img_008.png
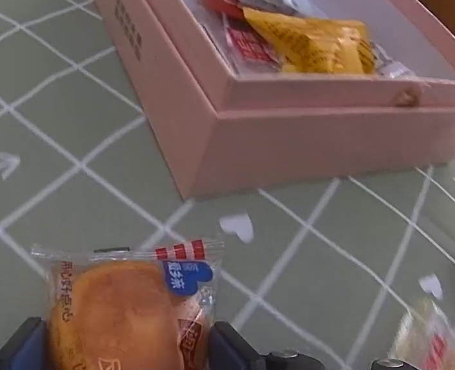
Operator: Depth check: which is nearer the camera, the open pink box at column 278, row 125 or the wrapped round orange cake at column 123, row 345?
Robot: The wrapped round orange cake
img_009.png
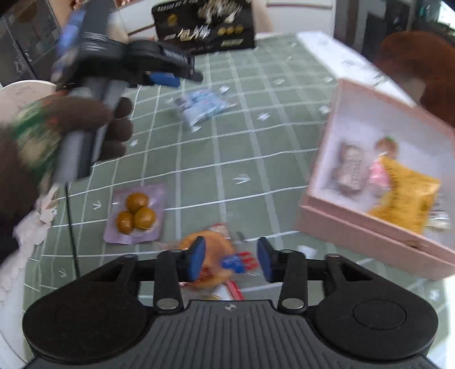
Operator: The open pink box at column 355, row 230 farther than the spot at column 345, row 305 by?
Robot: 9.8 centimetres
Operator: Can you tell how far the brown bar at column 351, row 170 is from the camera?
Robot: 21.7 centimetres
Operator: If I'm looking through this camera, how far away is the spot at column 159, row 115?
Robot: 33.1 centimetres
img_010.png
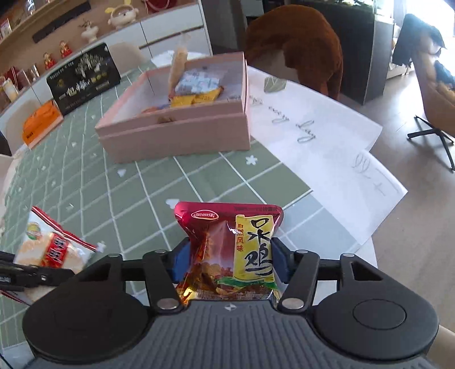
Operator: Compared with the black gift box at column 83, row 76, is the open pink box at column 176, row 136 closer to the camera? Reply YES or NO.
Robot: YES
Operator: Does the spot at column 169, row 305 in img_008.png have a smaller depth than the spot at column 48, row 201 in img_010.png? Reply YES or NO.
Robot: YES
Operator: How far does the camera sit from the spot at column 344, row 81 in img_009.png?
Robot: 22.4 centimetres
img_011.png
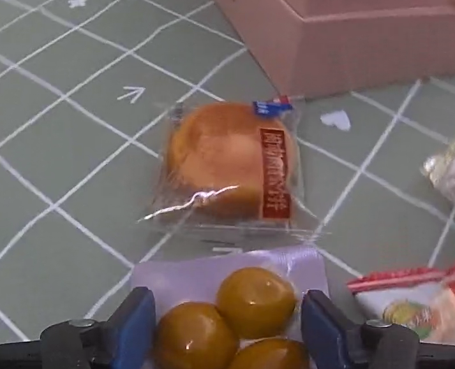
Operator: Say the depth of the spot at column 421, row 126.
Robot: 24.4 centimetres
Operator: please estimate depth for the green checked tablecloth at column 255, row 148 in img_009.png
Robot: 26.5 centimetres
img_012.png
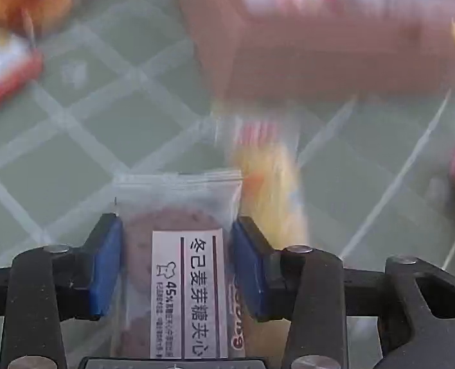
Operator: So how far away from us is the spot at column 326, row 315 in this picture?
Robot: 8.1 centimetres
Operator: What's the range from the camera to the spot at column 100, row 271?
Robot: 10.3 centimetres
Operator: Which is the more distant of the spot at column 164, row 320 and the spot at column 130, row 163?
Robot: The spot at column 130, row 163
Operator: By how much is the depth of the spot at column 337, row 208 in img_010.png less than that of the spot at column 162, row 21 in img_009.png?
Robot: 18.4 centimetres
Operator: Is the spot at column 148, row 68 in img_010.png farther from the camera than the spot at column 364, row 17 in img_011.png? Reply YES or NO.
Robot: YES
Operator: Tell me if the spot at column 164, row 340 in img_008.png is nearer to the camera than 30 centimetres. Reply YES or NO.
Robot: YES
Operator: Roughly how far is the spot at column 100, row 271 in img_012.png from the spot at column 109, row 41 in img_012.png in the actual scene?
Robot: 20.6 centimetres
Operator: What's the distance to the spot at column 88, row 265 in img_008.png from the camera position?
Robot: 14.8 centimetres
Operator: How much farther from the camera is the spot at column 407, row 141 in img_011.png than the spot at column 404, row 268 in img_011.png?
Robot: 4.9 centimetres
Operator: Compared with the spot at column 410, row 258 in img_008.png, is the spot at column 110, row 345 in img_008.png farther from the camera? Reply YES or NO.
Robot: NO
